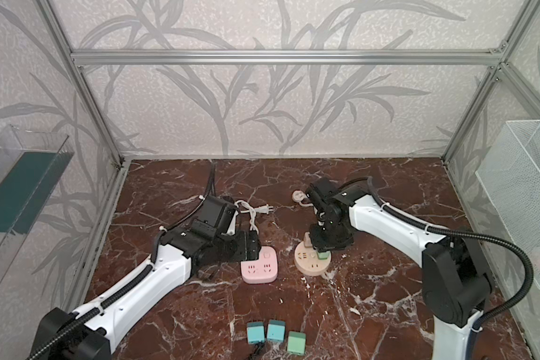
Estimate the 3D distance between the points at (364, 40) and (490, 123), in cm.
48.0
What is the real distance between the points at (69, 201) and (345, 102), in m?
0.890
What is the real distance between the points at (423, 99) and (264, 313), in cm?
82.0
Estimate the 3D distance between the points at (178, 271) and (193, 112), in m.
0.707
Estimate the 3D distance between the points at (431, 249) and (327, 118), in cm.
73.1
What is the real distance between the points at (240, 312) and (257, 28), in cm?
75.0
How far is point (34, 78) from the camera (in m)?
0.852
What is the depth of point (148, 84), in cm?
105.6
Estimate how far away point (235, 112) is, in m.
1.143
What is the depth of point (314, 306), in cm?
90.0
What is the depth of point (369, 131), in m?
1.213
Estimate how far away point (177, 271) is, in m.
0.553
